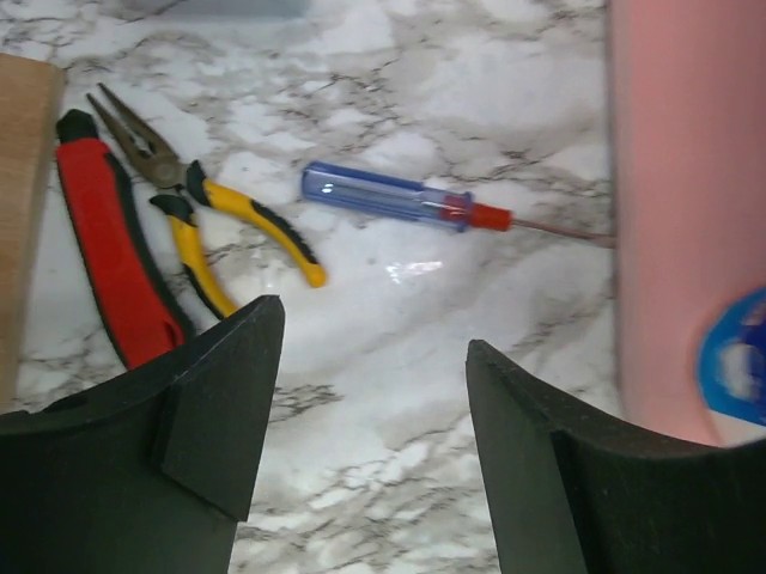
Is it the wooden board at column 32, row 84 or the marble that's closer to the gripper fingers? marble
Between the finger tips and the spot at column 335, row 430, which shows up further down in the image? the spot at column 335, row 430
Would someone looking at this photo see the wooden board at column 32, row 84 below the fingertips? no
